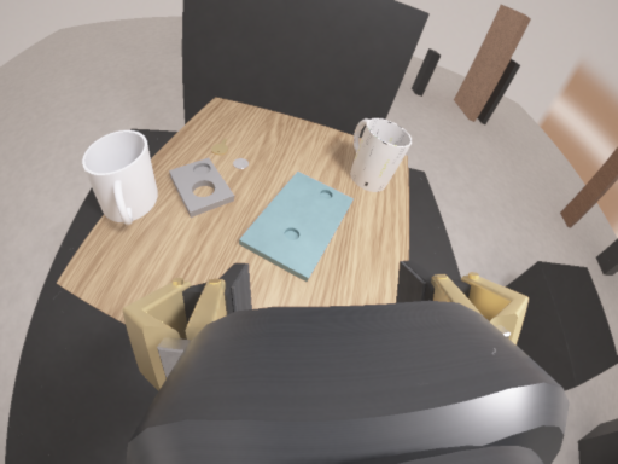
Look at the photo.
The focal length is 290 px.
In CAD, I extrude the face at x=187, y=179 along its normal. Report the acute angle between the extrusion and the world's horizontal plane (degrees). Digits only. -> 88
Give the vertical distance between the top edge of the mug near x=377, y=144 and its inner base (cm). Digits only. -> 9.7
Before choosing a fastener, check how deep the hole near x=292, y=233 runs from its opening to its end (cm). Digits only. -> 0.7
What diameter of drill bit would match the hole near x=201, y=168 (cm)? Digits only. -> 2.8
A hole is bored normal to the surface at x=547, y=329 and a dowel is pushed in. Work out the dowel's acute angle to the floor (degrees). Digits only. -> 0
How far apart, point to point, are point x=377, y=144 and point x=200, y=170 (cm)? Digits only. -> 26.8
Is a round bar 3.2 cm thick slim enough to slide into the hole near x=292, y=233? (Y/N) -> N
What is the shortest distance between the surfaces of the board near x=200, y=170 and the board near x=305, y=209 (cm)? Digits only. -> 4.8
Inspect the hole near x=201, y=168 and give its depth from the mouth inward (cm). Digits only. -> 0.7
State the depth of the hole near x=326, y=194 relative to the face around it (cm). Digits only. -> 0.7
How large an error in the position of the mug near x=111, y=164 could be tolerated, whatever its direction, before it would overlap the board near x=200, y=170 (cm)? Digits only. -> 2.6
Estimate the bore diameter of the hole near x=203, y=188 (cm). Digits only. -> 3.4
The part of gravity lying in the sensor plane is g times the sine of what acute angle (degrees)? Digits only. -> 39
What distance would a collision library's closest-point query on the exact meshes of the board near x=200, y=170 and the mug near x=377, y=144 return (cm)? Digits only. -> 20.1
